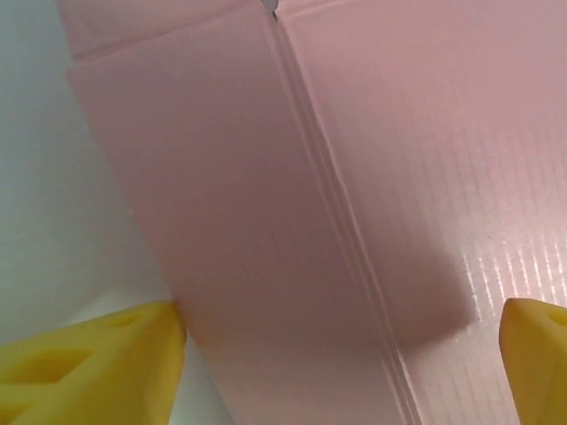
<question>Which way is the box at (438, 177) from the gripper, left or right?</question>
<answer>Right.</answer>
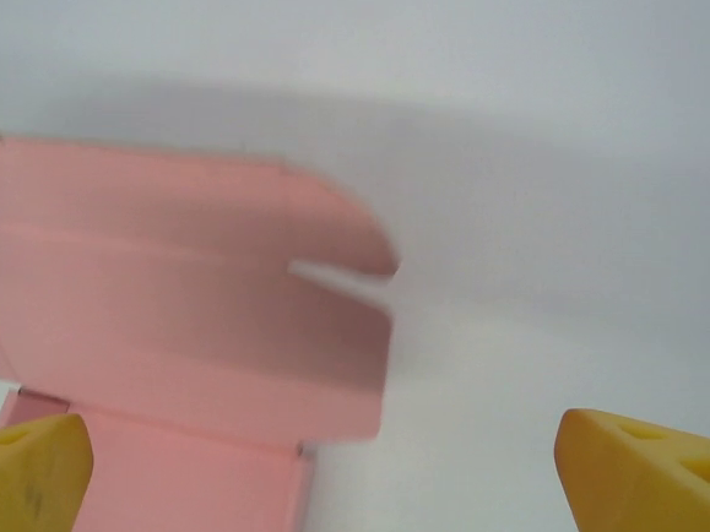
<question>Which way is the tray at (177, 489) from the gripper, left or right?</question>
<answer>Left.</answer>
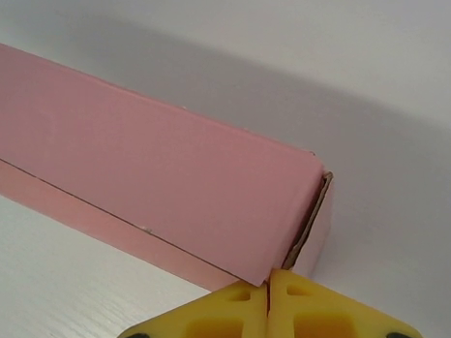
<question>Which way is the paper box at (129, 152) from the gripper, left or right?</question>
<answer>Left.</answer>
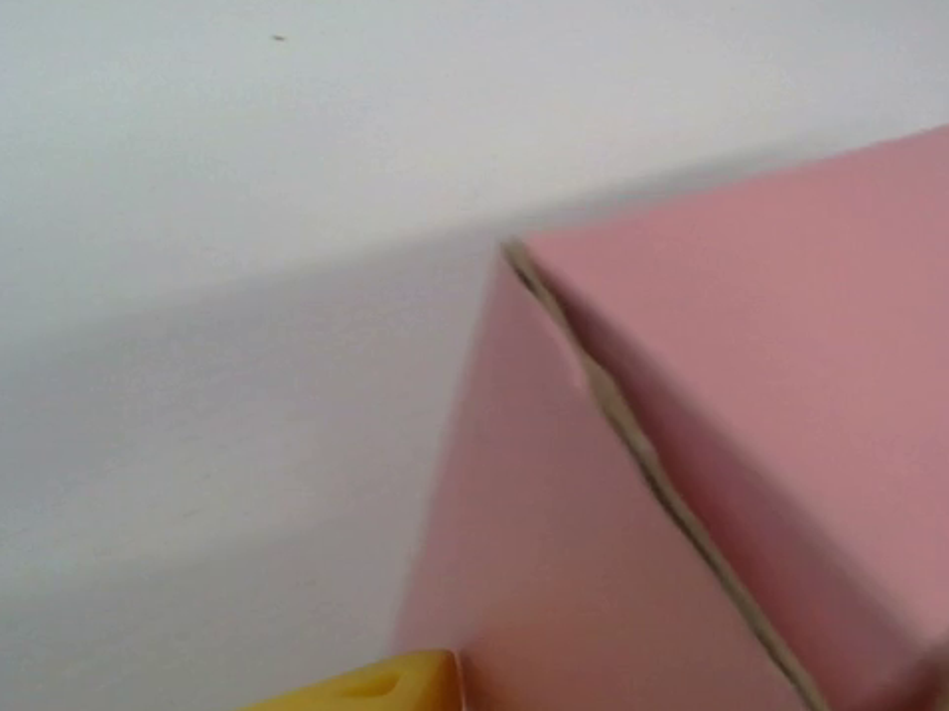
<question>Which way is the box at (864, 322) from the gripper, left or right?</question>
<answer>Right.</answer>
